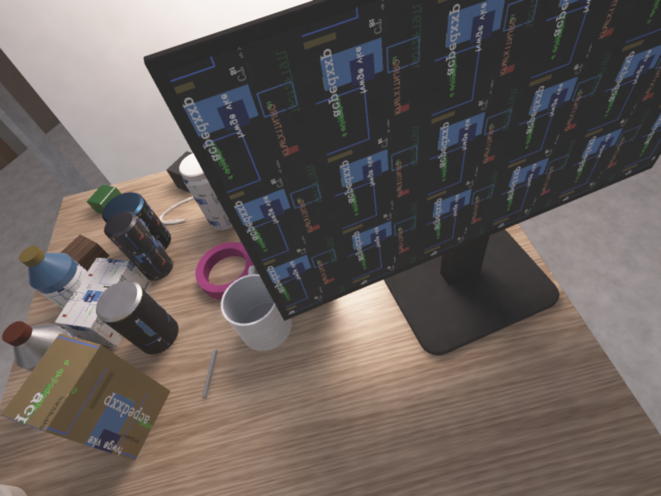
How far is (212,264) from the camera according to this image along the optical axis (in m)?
0.717

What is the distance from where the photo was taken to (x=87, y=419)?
0.455m

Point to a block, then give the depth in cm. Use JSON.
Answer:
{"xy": [102, 197], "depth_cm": 82.7}

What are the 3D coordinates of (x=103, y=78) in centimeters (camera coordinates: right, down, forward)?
(-53.1, -39.6, 93.7)

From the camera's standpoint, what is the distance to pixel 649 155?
52.4 cm

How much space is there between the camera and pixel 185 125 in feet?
0.887

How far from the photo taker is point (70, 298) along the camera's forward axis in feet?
2.081

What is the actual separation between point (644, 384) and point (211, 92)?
5.021ft

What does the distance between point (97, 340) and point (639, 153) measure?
82.3 cm

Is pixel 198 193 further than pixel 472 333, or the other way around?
pixel 198 193

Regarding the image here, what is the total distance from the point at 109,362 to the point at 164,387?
123mm

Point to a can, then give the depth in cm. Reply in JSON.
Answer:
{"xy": [137, 317], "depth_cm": 55.4}

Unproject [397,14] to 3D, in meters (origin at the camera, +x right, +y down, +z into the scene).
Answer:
(0.045, -0.156, 0.267)

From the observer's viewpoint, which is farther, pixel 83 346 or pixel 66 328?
pixel 66 328

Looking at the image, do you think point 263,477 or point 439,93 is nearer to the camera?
point 439,93

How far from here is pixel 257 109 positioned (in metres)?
0.280

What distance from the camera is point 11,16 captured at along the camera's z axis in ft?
2.659

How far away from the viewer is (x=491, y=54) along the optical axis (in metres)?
0.318

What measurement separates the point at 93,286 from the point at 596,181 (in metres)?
0.751
